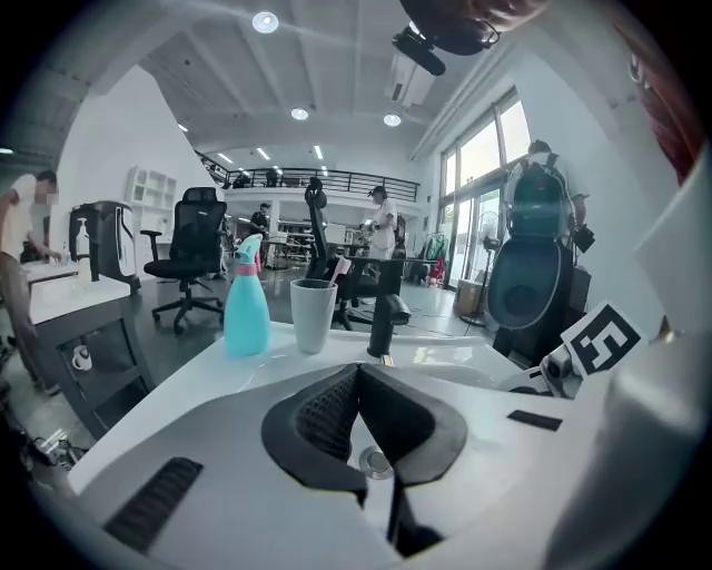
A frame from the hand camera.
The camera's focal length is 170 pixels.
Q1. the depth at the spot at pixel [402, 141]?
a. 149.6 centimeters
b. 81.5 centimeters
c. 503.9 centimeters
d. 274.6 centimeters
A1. c.

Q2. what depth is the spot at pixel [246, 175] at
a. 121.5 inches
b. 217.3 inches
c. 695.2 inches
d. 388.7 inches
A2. b.

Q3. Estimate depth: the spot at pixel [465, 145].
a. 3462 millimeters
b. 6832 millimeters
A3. a.

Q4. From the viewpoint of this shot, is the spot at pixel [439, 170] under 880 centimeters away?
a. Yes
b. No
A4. a.

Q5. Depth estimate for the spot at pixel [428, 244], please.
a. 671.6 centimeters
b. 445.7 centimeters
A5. b.

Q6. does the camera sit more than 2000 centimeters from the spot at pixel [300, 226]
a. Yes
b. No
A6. b.

